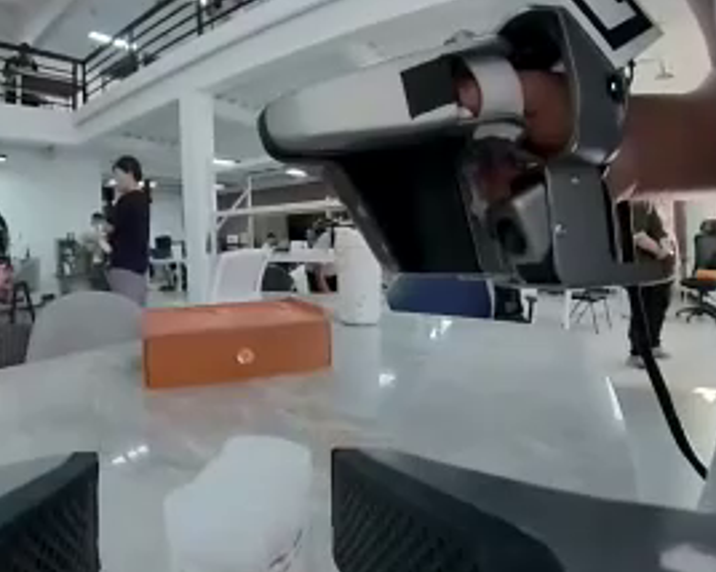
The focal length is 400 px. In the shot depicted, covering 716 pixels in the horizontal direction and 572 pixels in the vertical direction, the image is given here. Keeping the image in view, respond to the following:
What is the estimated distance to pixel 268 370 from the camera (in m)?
0.50

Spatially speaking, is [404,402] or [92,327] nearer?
[404,402]

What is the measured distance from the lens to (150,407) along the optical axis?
0.39m

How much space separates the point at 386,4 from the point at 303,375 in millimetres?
2879

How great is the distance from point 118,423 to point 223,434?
0.11 meters

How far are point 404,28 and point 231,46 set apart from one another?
1493mm

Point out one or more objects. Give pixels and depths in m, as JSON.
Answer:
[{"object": "lid", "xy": [257, 471], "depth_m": 0.161}, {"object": "cotton swab container", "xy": [239, 557], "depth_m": 0.130}]

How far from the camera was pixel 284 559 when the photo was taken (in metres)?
0.14

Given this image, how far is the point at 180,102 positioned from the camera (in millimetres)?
3490

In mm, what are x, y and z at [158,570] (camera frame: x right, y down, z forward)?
(-98, 164, 183)

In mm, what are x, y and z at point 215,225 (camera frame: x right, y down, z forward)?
(-1331, -576, 3645)

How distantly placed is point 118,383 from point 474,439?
401mm

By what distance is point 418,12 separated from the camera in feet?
8.13

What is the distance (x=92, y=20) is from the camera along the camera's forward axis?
5849mm

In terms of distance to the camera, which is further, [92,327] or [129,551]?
[92,327]

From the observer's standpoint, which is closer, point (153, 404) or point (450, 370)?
point (153, 404)

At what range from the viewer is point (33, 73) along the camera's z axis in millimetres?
3804

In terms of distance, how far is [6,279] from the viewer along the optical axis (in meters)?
2.43
